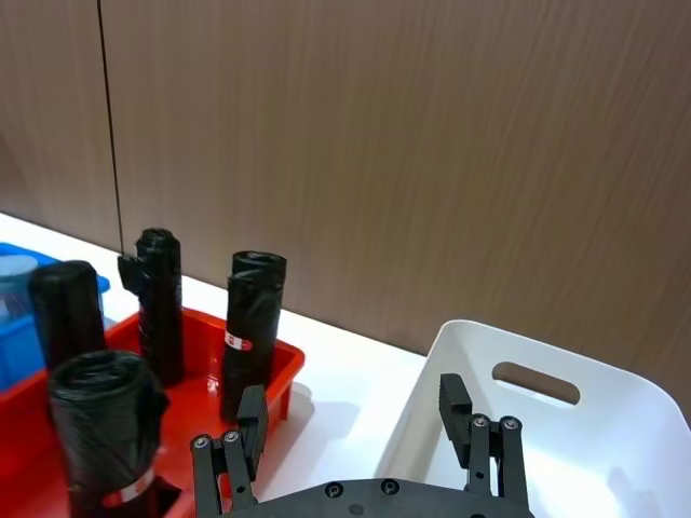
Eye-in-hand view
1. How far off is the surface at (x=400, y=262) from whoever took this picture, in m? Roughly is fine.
Approximately 0.52 m.
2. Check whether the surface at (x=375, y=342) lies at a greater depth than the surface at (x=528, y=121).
Yes
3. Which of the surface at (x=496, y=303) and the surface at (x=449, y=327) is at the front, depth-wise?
Looks like the surface at (x=449, y=327).
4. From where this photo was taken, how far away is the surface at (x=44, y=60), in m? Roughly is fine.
0.59 m or so.
